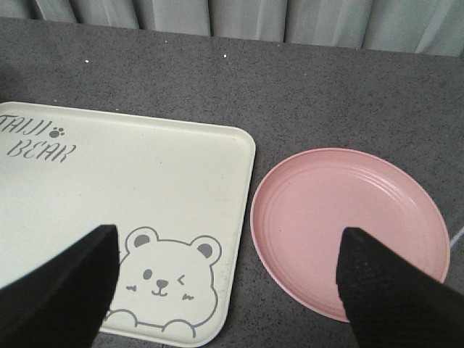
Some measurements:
What is the Euclidean distance from the gripper fingertips to the pink plate in inches? Number only.
Answer:
12.7
Right or left: which way to slide the gripper toward the bear drawing?
Answer:
left
Should you shift left or right to be lined up with the tray near (168, 180)?
Answer:
left
wrist cam says up or down from the gripper's centerline for the bear drawing?
Answer:
down
Advance the TCP 27 inches along its approach direction: would it remain short of the tray near (168, 180)?
Answer:
No.
